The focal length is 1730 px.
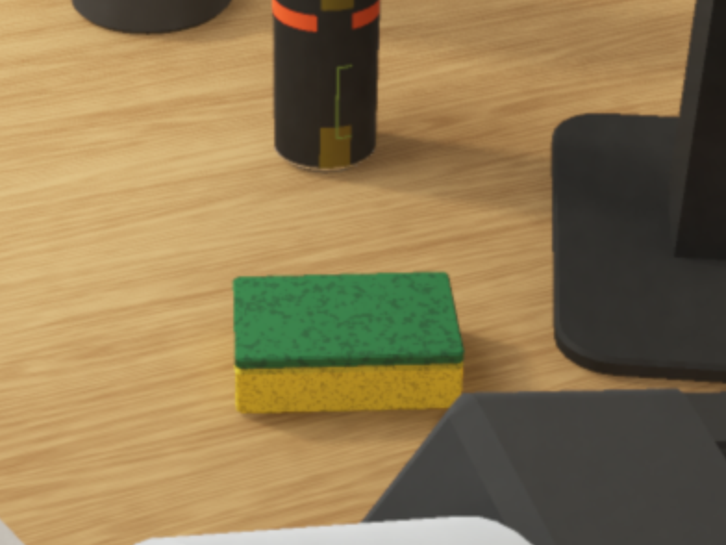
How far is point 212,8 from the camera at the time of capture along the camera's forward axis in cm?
102.1

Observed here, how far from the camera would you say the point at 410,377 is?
714 mm

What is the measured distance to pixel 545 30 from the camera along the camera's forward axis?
3.361 ft

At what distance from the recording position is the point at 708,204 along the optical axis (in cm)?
79.2

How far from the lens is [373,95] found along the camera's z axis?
0.874 m

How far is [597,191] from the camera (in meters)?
0.856

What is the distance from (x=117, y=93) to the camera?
0.953 meters

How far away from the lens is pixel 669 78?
97.6 cm

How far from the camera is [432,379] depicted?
28.17 inches
